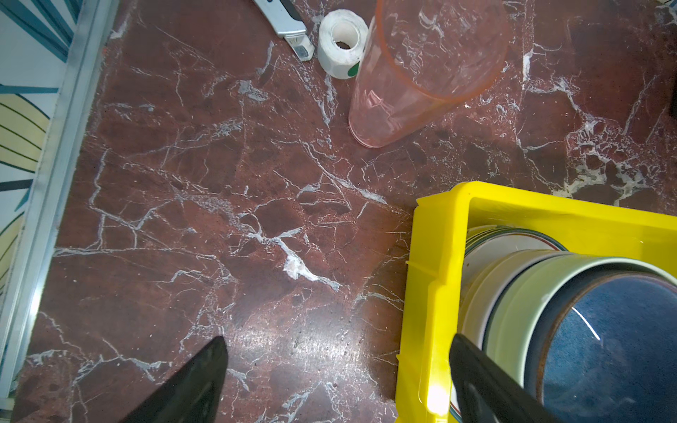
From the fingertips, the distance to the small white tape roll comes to 27 centimeters.
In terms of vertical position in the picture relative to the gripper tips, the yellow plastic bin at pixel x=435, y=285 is further up.
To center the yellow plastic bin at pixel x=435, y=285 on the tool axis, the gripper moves 8 centimeters right and 4 centimeters down.
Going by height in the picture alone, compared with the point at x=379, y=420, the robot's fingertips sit higher.
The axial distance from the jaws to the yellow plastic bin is 8 centimeters.
